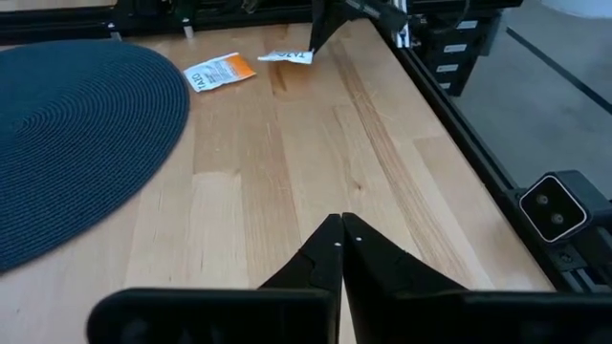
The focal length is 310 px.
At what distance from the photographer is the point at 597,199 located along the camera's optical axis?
0.23m

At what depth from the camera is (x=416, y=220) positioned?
27.4 cm

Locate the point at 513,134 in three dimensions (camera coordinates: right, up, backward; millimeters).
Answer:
(955, 193, -1435)

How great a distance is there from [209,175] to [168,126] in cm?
9.1

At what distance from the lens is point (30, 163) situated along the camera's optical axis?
1.011 feet

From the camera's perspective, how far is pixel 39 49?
0.45 m

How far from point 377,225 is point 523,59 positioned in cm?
215.1

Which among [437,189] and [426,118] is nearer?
[437,189]

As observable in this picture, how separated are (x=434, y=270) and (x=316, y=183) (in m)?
0.23

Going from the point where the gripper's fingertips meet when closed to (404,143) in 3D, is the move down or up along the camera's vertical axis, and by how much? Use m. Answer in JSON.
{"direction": "up", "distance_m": 0.053}

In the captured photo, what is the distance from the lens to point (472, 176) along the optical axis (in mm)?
307

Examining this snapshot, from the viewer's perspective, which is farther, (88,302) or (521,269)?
(521,269)

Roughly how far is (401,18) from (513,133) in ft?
4.51

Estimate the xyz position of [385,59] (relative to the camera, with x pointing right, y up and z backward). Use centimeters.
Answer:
(11.1, 16.6, -44.3)

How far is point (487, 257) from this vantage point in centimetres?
25.3

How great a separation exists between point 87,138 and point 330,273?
369mm

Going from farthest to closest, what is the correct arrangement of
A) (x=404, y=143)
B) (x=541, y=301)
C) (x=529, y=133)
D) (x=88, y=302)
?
(x=529, y=133), (x=404, y=143), (x=88, y=302), (x=541, y=301)

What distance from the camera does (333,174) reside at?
30.6 cm

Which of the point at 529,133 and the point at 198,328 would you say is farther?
the point at 529,133

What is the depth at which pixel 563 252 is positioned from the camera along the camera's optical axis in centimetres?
24.5

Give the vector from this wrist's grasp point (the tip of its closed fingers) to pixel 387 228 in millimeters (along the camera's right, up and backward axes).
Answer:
(58, -27, -159)

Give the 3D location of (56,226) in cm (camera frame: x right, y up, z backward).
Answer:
(-21.7, -4.4, -26.4)

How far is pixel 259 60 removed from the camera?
439mm

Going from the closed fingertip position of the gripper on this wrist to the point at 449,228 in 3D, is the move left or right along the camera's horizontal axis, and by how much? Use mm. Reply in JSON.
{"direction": "right", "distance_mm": 113}

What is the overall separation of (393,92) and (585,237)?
9.64 inches

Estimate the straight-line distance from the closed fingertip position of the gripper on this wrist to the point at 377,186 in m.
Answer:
0.20

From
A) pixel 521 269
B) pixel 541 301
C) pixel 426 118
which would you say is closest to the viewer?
pixel 541 301
